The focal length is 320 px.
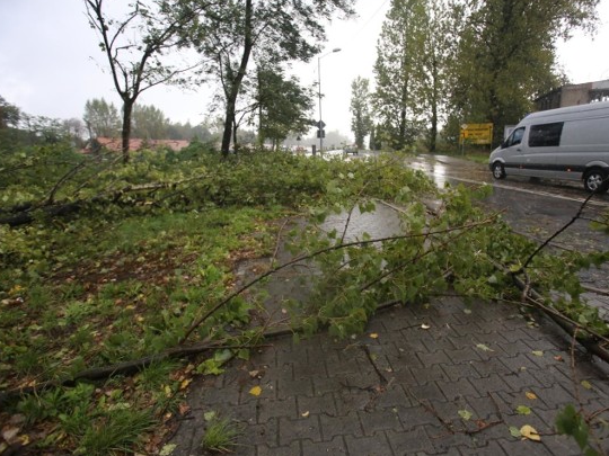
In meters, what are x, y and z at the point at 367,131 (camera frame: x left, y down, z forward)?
(-11.34, -17.40, 57.21)

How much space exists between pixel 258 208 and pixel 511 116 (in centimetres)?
2476

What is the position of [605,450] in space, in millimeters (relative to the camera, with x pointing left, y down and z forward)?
(-1705, 1266, 1730)

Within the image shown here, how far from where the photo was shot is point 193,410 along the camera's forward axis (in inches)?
89.1

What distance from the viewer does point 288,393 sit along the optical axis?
2341mm

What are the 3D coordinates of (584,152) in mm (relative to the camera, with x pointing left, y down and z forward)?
(-8607, -2317, 9318)

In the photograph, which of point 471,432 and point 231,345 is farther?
point 231,345

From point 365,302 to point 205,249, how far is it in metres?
3.03

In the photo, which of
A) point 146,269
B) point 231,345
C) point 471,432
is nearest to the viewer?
point 471,432

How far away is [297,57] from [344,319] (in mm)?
15570

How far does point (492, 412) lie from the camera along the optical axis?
2.03 m

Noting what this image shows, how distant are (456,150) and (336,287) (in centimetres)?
3024

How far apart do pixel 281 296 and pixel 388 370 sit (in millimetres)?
1588

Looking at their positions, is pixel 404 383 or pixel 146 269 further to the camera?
pixel 146 269

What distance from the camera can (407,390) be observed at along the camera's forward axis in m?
2.26

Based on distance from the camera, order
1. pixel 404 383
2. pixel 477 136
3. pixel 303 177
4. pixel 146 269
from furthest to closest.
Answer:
1. pixel 477 136
2. pixel 303 177
3. pixel 146 269
4. pixel 404 383

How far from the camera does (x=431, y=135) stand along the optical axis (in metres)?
30.6

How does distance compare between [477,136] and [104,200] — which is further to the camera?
[477,136]

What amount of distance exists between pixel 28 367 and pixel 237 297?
168 centimetres

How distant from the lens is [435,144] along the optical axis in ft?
102

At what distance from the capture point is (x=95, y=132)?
62.4 ft

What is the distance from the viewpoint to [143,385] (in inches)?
97.4

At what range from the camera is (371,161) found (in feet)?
16.9
